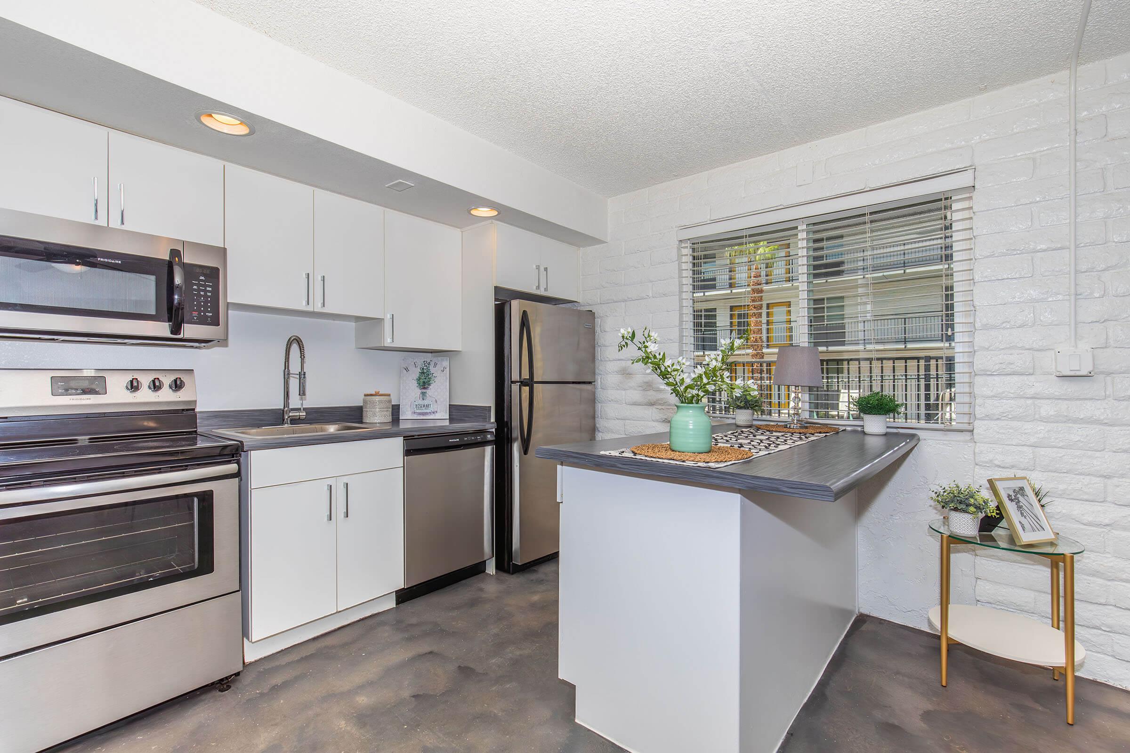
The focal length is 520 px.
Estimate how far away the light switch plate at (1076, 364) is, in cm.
210.2
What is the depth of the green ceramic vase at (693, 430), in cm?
166.2
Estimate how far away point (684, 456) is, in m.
1.64
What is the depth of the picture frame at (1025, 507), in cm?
197.5
